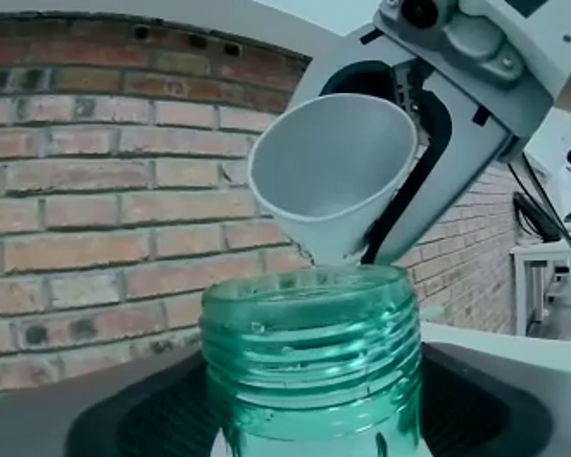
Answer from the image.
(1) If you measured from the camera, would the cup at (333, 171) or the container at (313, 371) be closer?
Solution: the container
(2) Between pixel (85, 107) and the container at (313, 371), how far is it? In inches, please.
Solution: 20.2 inches
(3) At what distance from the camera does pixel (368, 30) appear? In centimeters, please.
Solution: 12.1 centimeters
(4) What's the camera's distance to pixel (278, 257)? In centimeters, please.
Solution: 51.4 centimeters
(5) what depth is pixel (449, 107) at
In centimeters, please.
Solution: 10.2 centimeters
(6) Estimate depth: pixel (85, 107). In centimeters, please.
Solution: 36.2 centimeters
